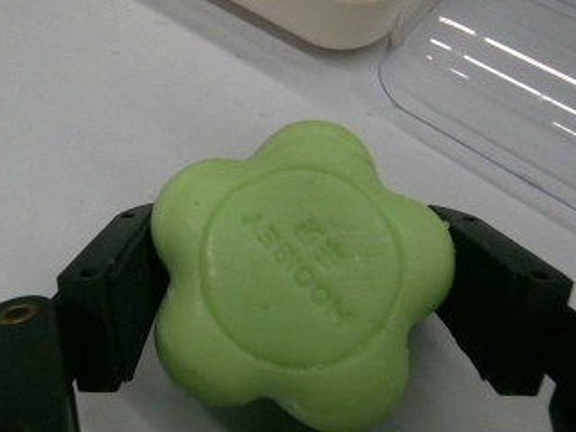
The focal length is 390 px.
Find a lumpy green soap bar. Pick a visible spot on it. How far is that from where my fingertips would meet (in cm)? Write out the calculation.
Where the fingertips would meet: at (289, 238), depth ≈ 11.2 cm
Lumpy green soap bar: at (305, 256), depth ≈ 6.5 cm
Forward = object depth - fingertip depth = 6.5 - 11.2 = -4.7 cm
Right of the fingertips ≈ -0.1 cm
Down from the fingertips ≈ 0.0 cm
Total distance = √(forward² + right² + down²) = √((-4.7)² + (-0.1)² + 0.0²) = 4.7 cm
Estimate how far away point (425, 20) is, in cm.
15.7
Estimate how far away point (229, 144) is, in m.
0.130
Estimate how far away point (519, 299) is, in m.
0.067
